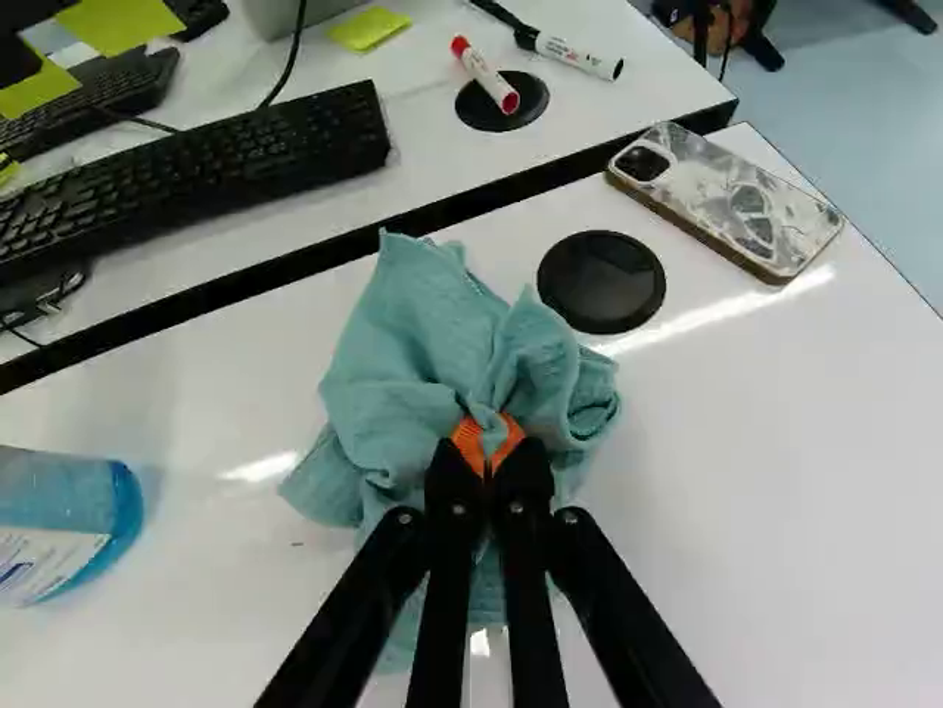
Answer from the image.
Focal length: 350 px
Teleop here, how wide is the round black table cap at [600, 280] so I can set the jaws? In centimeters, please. 8.9
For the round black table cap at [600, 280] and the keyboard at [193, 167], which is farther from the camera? keyboard
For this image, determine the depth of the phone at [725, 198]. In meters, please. 0.260
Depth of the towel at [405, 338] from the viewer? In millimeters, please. 165
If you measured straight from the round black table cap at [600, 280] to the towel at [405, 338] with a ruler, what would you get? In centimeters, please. 15.6
